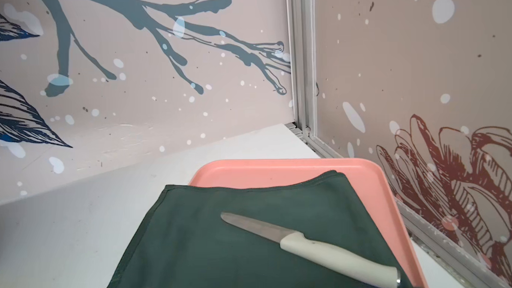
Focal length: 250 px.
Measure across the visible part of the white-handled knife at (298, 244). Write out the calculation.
Actual span ≈ 19.5 cm
Edges: (220, 215), (399, 282)
Span in pixels = √((399 - 220)² + (282 - 215)²) = 191 px
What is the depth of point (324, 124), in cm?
54.0
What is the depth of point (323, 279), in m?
0.229
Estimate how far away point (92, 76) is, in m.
0.427
